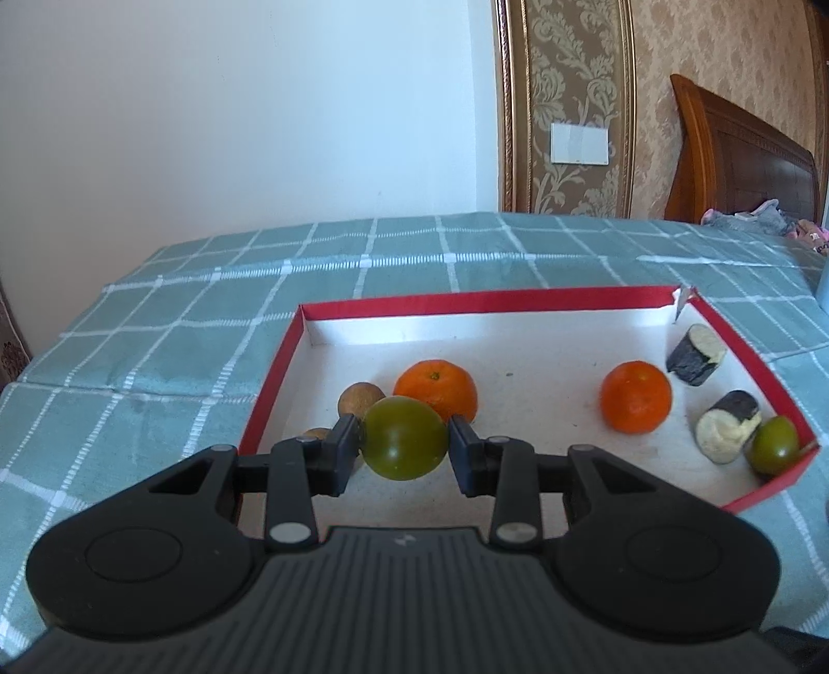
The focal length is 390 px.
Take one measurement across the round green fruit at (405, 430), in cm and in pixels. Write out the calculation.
True size ≈ 3.2 cm
Endpoints: (403, 480), (407, 397)
Apparent size = √((407 - 403)² + (480 - 397)²) = 83 px
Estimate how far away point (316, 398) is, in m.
0.235
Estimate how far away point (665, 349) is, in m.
0.252
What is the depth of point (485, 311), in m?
0.276
